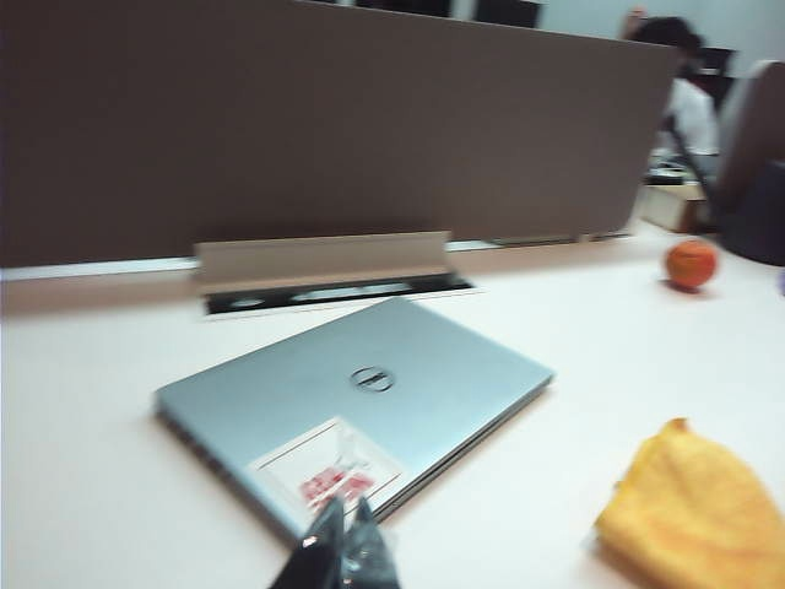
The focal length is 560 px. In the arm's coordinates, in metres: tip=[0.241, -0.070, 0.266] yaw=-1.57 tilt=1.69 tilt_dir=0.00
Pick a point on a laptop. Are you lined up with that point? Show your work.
Laptop: at (369, 401)
Where the gripper would land if it went straight down: below the picture
Offset right in the picture ≈ -0.010 m
Offset up in the picture ≈ 0.357 m
Picture right, in the arm's axes = (cos(yaw), sin(yaw)) = (cos(-1.57), sin(-1.57)) = (0.001, -1.000)
Picture up, in the arm's axes = (-sin(yaw), cos(yaw)) = (1.000, 0.001)
Move = offset right · picture right + offset up · picture up = -0.010 · (0.001, -1.000) + 0.357 · (1.000, 0.001) = (0.357, 0.010) m
Goal = tip + move = (0.241, -0.070) + (0.357, 0.010) = (0.598, -0.060) m
Length of the move = √(0.357² + 0.010²) = 0.357 m
Lined up (within 0.02 m)? 0.357 ≥ 0.02, so no
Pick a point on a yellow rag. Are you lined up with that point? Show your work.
Yellow rag: at (691, 514)
Where the gripper would land if it went straight down: below the picture
Offset right in the picture ≈ 0.237 m
Offset up in the picture ≈ 0.253 m
Picture right, in the arm's axes = (cos(yaw), sin(yaw)) = (cos(-1.57), sin(-1.57)) = (0.001, -1.000)
Picture up, in the arm's axes = (-sin(yaw), cos(yaw)) = (1.000, 0.001)
Move = offset right · picture right + offset up · picture up = 0.237 · (0.001, -1.000) + 0.253 · (1.000, 0.001) = (0.253, -0.237) m
Goal = tip + move = (0.241, -0.070) + (0.253, -0.237) = (0.494, -0.307) m
Length of the move = √(0.253² + (-0.237)²) = 0.347 m
Lined up (within 0.02 m)? 0.347 ≥ 0.02, so no
